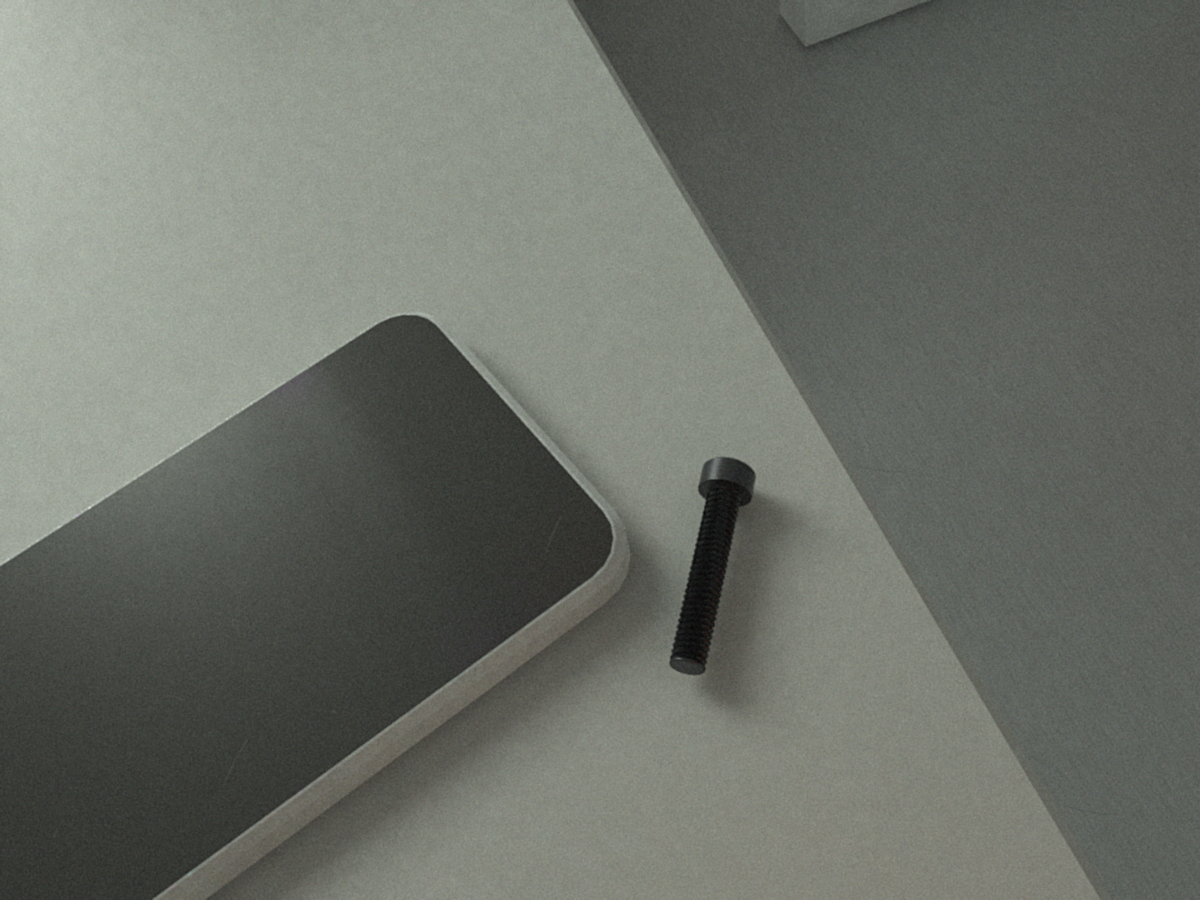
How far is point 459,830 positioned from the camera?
180 millimetres

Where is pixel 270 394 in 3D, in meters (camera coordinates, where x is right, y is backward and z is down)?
(-0.062, -0.222, -0.011)

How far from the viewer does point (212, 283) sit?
25.3cm

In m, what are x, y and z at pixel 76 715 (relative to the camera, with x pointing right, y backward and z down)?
(-0.085, -0.191, 0.043)

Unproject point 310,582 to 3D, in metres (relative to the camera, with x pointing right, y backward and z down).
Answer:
(-0.049, -0.198, 0.022)

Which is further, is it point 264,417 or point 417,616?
point 264,417

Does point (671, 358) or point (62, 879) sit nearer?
point (62, 879)

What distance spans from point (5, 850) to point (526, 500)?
0.097 meters

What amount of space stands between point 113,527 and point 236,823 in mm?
63

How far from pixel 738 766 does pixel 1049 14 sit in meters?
1.692

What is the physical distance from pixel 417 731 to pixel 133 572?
61mm

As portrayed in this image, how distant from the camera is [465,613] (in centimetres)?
19.0

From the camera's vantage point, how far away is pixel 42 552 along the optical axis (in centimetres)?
21.1

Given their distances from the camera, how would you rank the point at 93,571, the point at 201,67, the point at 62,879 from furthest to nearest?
1. the point at 201,67
2. the point at 93,571
3. the point at 62,879

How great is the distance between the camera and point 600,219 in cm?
24.5

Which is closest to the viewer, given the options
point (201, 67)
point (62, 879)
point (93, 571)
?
point (62, 879)

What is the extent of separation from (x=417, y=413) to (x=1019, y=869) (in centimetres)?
12.3

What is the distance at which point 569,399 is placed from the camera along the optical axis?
0.221 meters

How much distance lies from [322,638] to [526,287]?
0.277 feet

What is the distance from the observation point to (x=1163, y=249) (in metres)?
1.374

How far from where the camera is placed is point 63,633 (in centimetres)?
20.0

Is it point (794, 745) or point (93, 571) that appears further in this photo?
point (93, 571)

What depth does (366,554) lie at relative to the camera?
0.655 ft
